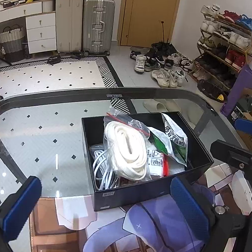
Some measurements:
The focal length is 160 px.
How far is the surface at (99, 46) to the surface at (111, 161)?
=> 5.8 ft
Could you estimate how much farther the surface at (116, 8) is from the camera than the surface at (111, 161)?
=> 5.0 ft
From the camera's point of view, is the surface at (136, 76) or the surface at (89, 122) farther away?
=> the surface at (136, 76)
How far from the camera would you say the surface at (99, 46) is?
=> 5.3 ft
Find the depth of the surface at (91, 37).
=> 5.0 ft
